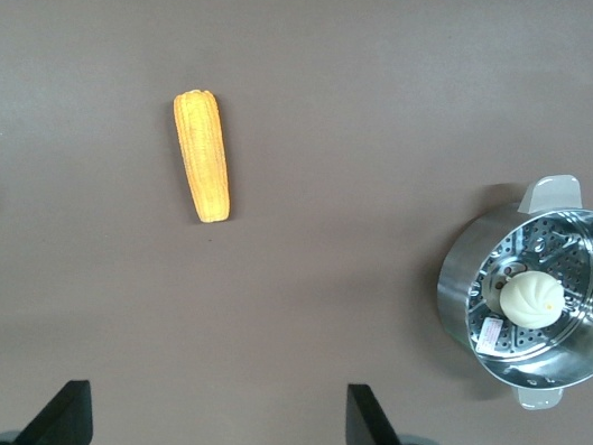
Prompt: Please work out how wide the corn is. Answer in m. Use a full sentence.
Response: The span of the corn from edge to edge is 0.049 meters.

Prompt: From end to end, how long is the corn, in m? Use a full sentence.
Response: The longest measurement of the corn is around 0.152 meters.

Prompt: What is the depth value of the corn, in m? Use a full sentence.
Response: Seen from the camera, the corn lies at a depth of 0.490 meters.

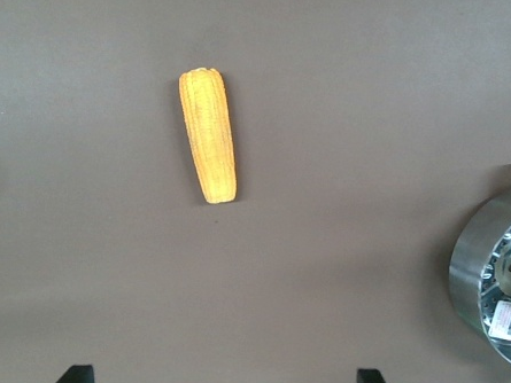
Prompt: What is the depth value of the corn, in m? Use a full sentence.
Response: Seen from the camera, the corn lies at a depth of 0.490 meters.

